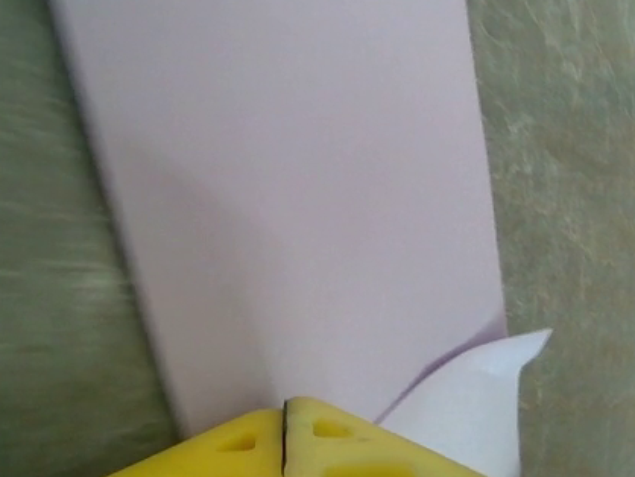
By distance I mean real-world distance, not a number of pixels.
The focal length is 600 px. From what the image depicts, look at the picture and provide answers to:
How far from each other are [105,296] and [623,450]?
273 millimetres

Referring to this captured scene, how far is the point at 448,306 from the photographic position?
143mm

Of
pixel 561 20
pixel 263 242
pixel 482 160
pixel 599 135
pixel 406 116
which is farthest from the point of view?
pixel 599 135

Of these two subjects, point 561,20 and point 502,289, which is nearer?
point 502,289

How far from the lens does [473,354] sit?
15.3 centimetres

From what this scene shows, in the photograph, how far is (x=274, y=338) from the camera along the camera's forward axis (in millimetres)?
99

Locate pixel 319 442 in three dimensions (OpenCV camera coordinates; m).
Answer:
(0.000, 0.026, 0.077)

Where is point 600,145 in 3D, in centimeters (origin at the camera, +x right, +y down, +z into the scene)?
(10.5, -3.5, 22.6)

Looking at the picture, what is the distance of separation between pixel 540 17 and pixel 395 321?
10.7cm

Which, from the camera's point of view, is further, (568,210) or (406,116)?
(568,210)

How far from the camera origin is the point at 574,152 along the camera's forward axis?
20.5cm

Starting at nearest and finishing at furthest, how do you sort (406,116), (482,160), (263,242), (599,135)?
(263,242), (406,116), (482,160), (599,135)

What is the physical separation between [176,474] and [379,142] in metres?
0.072

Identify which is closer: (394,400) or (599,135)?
(394,400)

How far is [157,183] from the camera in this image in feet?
0.261

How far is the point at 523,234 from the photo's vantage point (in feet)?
0.574

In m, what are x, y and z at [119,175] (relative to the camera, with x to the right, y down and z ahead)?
(-0.025, -0.008, 0.075)

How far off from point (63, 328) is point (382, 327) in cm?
6.8

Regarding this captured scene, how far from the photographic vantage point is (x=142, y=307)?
80 millimetres

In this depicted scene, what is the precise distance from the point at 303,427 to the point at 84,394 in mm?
29

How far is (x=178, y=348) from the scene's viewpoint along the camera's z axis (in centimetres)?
8.5

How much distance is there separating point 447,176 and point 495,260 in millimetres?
32

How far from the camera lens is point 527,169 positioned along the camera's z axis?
175 millimetres
